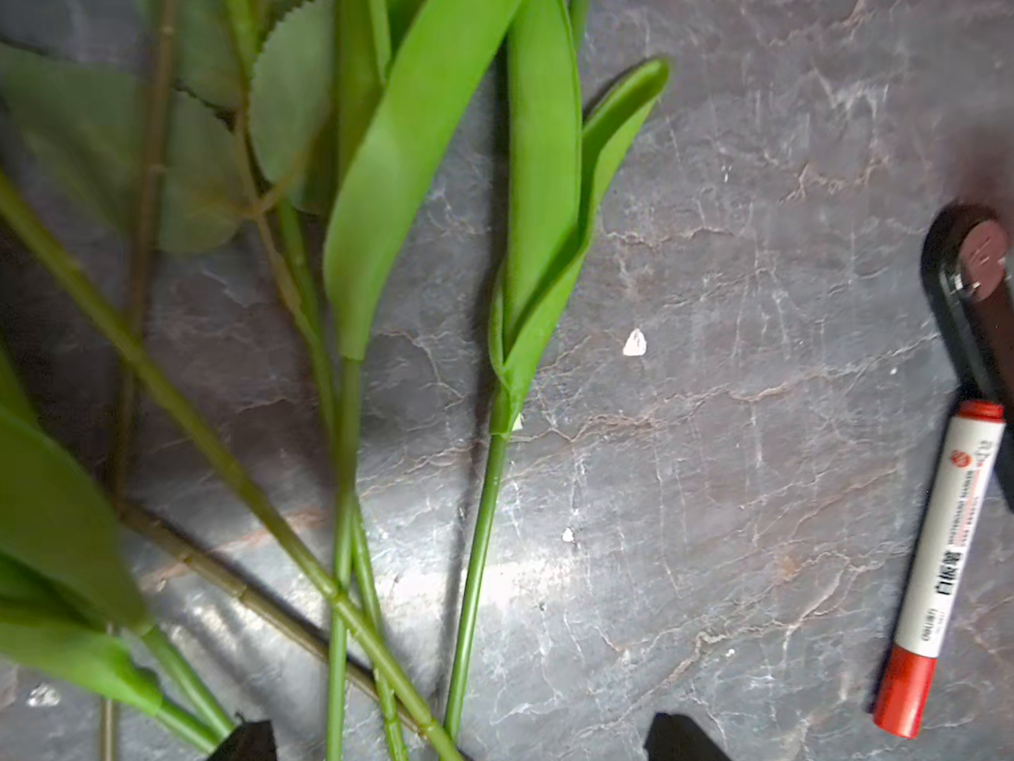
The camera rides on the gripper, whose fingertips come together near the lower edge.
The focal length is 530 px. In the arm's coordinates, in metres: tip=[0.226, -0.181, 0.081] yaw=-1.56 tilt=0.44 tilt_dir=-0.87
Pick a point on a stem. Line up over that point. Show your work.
Stem: pixel (498, 438)
Where the gripper would land: (383, 575)
Offset right in the image ~ 0.032 m
Offset up in the image ~ 0.039 m
Image right, in the arm's axes = (cos(yaw), sin(yaw)) = (cos(-1.56), sin(-1.56)) = (0.011, -1.000)
Image up, in the arm's axes = (-sin(yaw), cos(yaw)) = (1.000, 0.011)
Move = offset right * image right + offset up * image up = 0.032 * (0.011, -1.000) + 0.039 * (1.000, 0.011) = (0.039, -0.032) m
Goal = tip + move = (0.226, -0.181) + (0.039, -0.032) = (0.265, -0.213) m
Distance to move = sqrt(0.039**2 + (-0.032)**2) = 0.050 m
Lined up already (within 0.02 m)? 0.050 >= 0.02, so no
